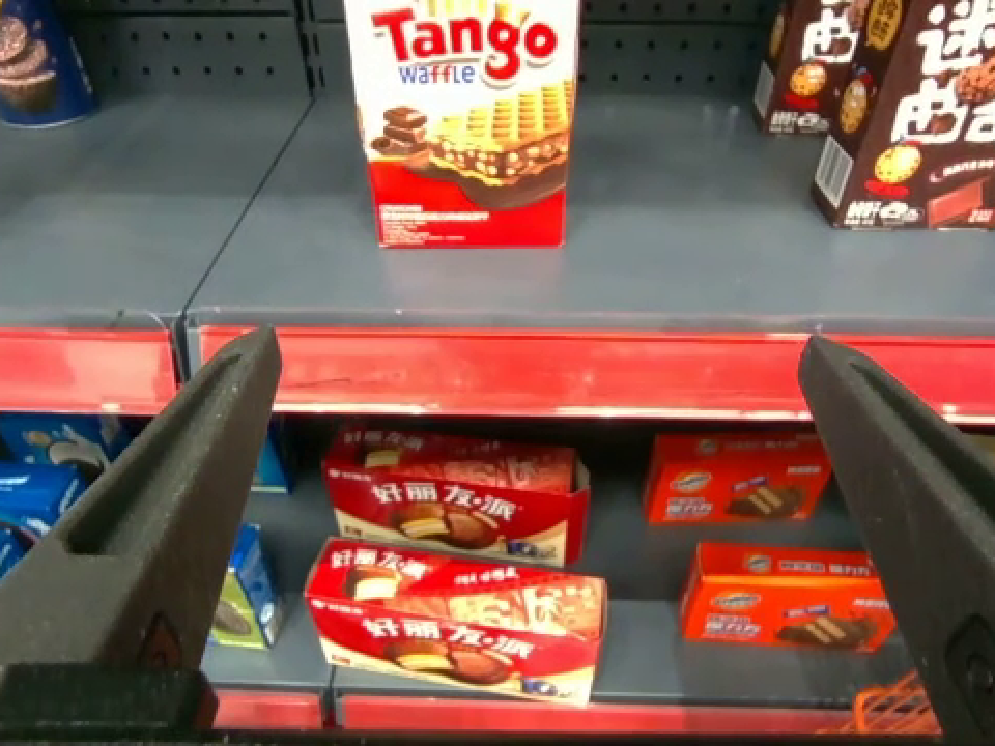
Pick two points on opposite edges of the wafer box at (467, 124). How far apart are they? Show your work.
Actual size ≈ 9.1 cm
Edge pixels: (359, 124), (573, 124)
Size in the image = 573 − 359 = 214 px
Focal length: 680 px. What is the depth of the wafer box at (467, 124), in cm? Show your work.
Depth = focal length × actual size ÷ size in the image = 680 × 9.1 ÷ 214 = 28.9 cm
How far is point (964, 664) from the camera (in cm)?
8.0
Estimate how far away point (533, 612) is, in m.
0.475
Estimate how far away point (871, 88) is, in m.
0.299
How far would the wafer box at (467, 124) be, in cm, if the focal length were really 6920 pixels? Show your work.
Depth = focal length × actual size ÷ size in the image = 6920 × 9.1 ÷ 214 = 294.3 cm
